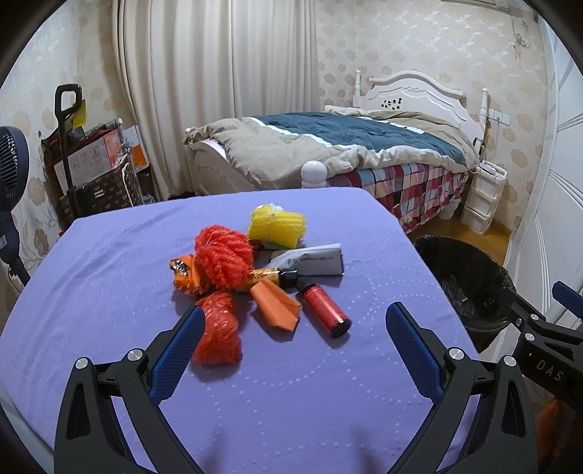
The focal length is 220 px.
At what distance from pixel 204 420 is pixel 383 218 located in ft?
1.188

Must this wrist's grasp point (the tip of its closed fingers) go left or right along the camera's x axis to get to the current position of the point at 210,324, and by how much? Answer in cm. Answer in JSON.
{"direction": "left", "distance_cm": 6.4}

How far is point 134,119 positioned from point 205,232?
1862 mm

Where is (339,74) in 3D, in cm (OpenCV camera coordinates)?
(54.1, -206.0, 207.8)

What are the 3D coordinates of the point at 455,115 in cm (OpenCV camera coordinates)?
(145.9, -117.7, 136.8)

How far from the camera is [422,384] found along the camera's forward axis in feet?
0.211

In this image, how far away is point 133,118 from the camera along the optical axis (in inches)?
48.65

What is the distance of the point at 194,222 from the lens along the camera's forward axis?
0.357m

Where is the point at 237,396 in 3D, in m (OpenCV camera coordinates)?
(-0.045, 0.120, 0.144)

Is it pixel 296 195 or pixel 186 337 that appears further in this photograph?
pixel 296 195

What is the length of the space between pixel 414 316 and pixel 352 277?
3.30 inches

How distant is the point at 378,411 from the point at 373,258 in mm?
185

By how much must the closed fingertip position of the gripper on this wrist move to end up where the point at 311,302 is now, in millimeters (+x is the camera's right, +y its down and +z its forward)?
(16, 19, 73)

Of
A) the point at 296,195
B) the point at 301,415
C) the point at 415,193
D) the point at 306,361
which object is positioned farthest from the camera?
the point at 415,193

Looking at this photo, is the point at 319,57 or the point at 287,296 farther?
the point at 319,57

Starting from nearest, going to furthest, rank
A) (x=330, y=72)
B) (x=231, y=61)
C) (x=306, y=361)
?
(x=306, y=361)
(x=231, y=61)
(x=330, y=72)

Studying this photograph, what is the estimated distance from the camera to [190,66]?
127.0cm

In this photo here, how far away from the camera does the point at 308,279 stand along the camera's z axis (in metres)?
0.226

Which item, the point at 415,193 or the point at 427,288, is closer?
the point at 427,288

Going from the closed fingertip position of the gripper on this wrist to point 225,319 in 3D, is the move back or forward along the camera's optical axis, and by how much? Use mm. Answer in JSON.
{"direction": "forward", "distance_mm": 32}

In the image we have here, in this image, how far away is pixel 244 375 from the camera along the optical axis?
160 mm

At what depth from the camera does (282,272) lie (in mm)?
232

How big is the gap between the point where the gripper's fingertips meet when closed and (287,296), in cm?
7.9

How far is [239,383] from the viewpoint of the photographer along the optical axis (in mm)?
154

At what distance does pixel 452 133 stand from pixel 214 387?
1.957m

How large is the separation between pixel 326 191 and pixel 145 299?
0.368 m

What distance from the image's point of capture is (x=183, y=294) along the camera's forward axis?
0.758ft
